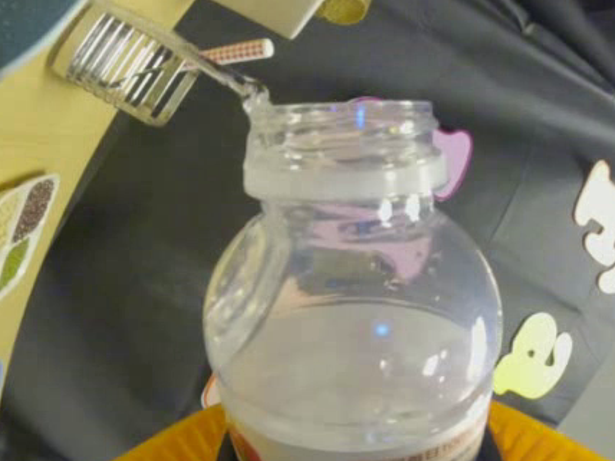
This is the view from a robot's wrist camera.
How far do you reckon pixel (449, 86) is from the bottle at (354, 351)?
A. 51 in
B. 35 in
B. 35 in
Compute the depth of the bottle at (354, 351) in camera coordinates.
A. 5 in
B. 3 in
B. 3 in
What distance is pixel (142, 267) from the camera at?
A. 28 in
B. 252 in
C. 122 in
D. 59 in
A. 28 in
Estimate the distance that separates pixel (299, 358) and pixel (142, 267).
A. 8 in
B. 18 in
C. 12 in
D. 27 in
D. 27 in
At what distance from the camera does pixel (191, 275) appear?
A. 29 in
B. 55 in
A. 29 in
